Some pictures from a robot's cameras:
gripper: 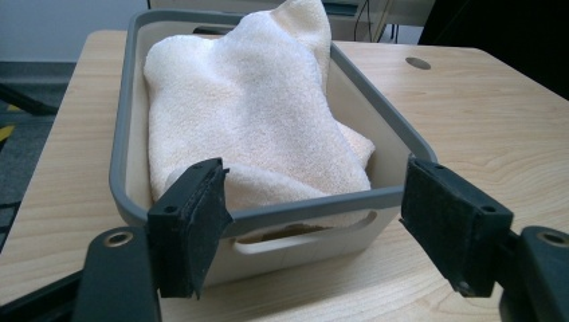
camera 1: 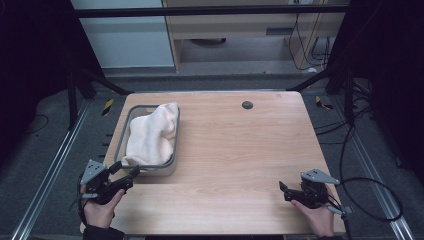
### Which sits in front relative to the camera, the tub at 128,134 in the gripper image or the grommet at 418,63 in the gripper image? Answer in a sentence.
In the comparison between the tub at 128,134 in the gripper image and the grommet at 418,63 in the gripper image, the closer to the camera is the tub.

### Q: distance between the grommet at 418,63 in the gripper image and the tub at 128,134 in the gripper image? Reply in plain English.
Straight-line distance, the grommet at 418,63 in the gripper image to the tub at 128,134 in the gripper image: 53.5 cm.

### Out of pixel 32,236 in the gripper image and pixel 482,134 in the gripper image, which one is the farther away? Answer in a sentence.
Between pixel 32,236 in the gripper image and pixel 482,134 in the gripper image, the more distant from the lens is pixel 482,134 in the gripper image.

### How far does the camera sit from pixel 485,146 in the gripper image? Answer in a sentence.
The camera sees pixel 485,146 in the gripper image at a depth of 37.5 cm.

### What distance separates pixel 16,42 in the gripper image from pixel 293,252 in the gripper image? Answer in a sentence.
The distance from pixel 16,42 in the gripper image to pixel 293,252 in the gripper image is 158.2 cm.

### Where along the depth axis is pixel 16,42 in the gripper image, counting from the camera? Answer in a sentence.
Along the camera's viewing axis, pixel 16,42 in the gripper image is 118.6 cm out.

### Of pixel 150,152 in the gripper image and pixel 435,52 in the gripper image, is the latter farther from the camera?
Yes.

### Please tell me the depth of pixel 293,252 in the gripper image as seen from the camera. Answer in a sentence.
From the lens, pixel 293,252 in the gripper image is about 18.6 cm away.

